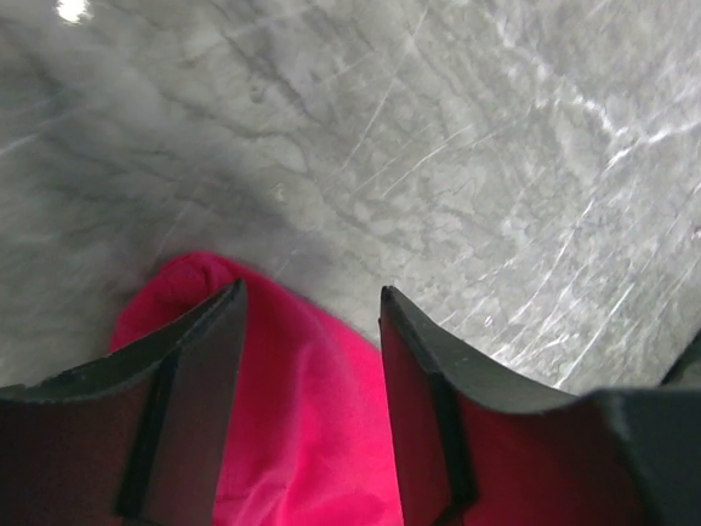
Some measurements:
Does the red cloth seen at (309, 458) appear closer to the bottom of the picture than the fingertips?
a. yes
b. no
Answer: a
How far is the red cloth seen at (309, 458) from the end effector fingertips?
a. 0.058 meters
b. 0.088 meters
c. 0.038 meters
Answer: b
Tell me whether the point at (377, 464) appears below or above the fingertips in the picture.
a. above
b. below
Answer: b
